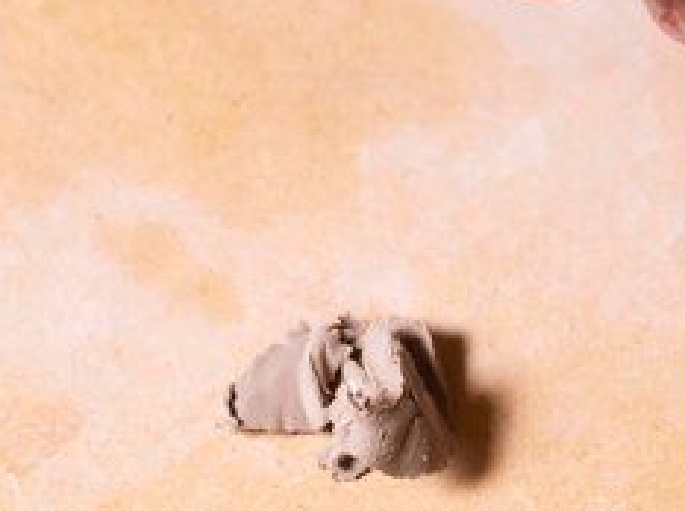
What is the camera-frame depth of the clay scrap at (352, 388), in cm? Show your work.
Edge pixels: (224, 399), (448, 399)
Actual span across the view ≈ 3.1 cm
Apparent span = 448 - 224 = 224 px
Focal length ≈ 3630 px
Depth = focal length × actual span / apparent span = 3630 × 3.1 / 224 = 50.2 cm
